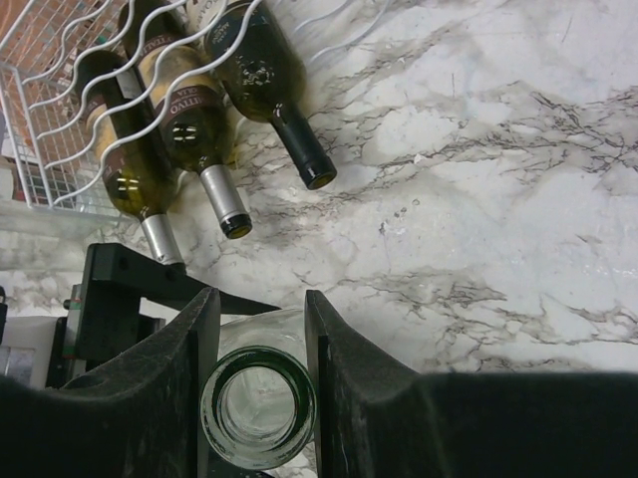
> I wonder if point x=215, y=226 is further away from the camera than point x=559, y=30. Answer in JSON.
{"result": true}
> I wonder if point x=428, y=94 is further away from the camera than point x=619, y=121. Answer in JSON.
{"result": true}
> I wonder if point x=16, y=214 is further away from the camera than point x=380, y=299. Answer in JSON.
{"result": true}
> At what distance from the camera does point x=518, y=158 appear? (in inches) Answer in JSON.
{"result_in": 13.3}
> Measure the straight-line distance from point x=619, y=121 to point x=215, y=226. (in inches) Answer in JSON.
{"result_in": 14.2}
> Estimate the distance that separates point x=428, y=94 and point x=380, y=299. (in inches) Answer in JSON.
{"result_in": 7.0}
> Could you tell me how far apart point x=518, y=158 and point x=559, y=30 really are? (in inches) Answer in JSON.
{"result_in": 3.8}
